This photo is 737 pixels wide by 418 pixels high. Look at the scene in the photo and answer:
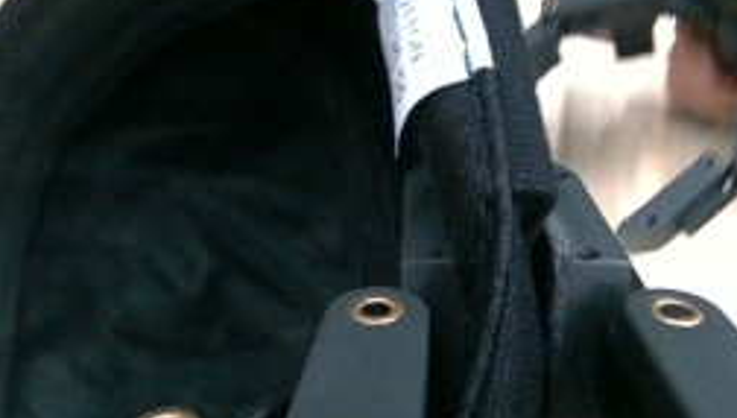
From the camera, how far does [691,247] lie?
0.904 feet

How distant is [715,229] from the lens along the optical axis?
0.923 feet

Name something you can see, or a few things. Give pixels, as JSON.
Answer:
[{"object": "white label", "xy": [425, 7]}]

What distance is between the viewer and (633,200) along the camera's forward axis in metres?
0.285

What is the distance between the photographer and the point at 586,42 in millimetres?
331

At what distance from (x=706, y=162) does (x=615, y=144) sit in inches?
4.40

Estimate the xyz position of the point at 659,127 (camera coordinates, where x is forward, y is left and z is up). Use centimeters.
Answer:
(30.7, -14.8, 4.1)

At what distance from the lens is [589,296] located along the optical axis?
7.6cm

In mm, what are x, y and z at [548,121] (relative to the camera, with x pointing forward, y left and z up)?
(302, -88, 43)

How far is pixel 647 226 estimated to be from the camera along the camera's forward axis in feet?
0.624

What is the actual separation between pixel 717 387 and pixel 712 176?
15.1cm

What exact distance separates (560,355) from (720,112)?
0.210 metres

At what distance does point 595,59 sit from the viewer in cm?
32.5

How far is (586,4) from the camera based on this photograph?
0.753 feet

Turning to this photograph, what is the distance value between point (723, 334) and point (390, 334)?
0.036 m
